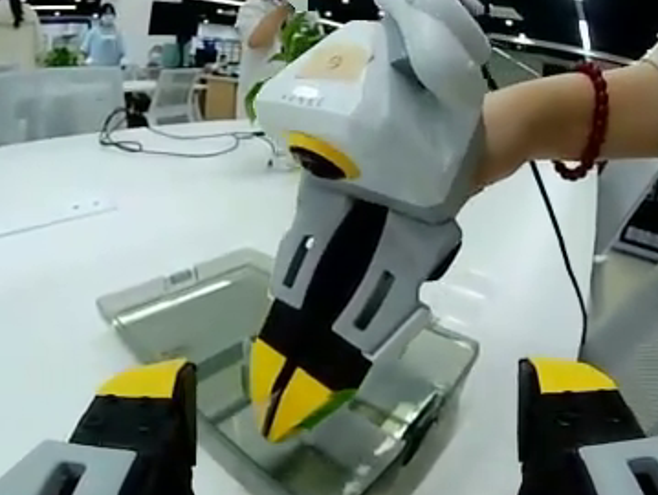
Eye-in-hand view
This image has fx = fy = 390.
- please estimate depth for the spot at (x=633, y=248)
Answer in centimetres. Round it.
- 247 cm
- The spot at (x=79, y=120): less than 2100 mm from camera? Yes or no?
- yes
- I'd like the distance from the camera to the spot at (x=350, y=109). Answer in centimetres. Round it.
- 11 cm
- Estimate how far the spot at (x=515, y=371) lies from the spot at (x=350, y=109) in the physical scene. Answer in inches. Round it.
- 11 in
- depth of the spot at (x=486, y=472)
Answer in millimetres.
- 198 mm
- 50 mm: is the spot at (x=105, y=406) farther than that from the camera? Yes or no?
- yes
